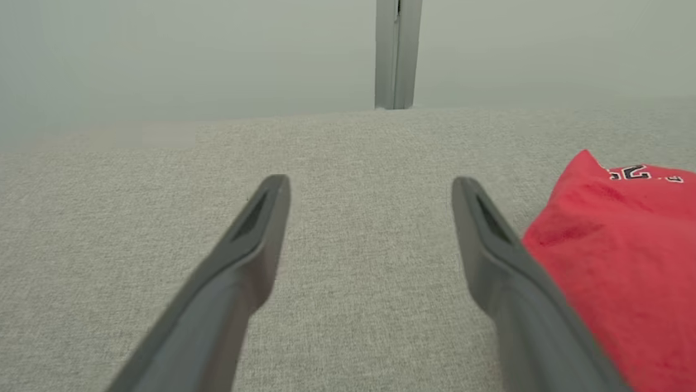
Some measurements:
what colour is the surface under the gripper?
light grey
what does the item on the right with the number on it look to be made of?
It looks like soft fabric.
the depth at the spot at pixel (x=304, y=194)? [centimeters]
approx. 31.1 cm
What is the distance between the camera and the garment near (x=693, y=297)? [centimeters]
approx. 15.1 cm
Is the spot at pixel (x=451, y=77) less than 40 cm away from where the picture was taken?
no
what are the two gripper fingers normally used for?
They're for grasping and holding objects.
